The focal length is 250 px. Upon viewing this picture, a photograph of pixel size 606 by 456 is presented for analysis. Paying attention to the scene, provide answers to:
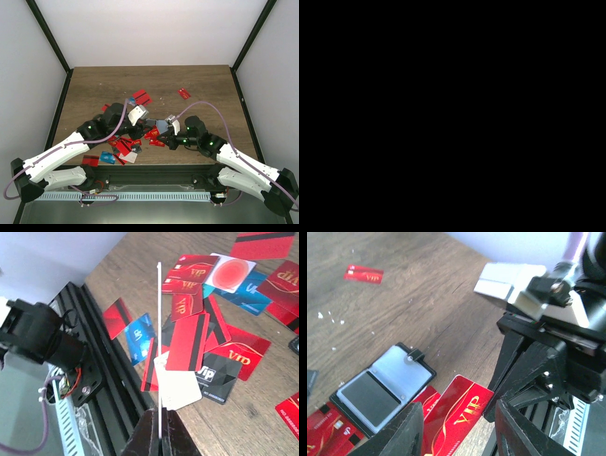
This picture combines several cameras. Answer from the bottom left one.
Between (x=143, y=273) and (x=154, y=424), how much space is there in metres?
0.435

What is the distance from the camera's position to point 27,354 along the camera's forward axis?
0.373 m

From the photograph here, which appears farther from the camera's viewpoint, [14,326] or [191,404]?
[14,326]

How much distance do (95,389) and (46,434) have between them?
0.387 ft

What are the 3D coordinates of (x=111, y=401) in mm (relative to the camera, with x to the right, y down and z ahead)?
(-58, 88, 381)

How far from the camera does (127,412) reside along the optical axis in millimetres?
351

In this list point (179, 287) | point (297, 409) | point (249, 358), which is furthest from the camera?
point (179, 287)

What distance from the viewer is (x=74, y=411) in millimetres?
414

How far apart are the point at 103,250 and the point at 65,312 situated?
21.3 cm

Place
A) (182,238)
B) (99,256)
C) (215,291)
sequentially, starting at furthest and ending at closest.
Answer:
(99,256)
(182,238)
(215,291)

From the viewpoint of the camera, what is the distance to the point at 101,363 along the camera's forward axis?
1.412ft

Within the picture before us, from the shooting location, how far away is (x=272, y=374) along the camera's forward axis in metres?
0.255

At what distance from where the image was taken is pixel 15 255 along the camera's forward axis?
602 millimetres

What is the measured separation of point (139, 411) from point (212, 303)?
18.2 cm

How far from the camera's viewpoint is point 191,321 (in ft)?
1.150

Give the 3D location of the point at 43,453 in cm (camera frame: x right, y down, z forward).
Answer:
(-17.7, 18.3, 41.6)

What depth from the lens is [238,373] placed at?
27.6 centimetres

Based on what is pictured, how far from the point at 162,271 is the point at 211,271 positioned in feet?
0.347

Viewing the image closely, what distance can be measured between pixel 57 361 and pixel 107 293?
7.47 inches

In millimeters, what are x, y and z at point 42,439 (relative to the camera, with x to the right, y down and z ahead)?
(-178, 158, 415)

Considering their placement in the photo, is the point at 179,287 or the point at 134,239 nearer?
the point at 179,287

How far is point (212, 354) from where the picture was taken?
0.309 metres

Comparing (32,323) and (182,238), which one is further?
(182,238)
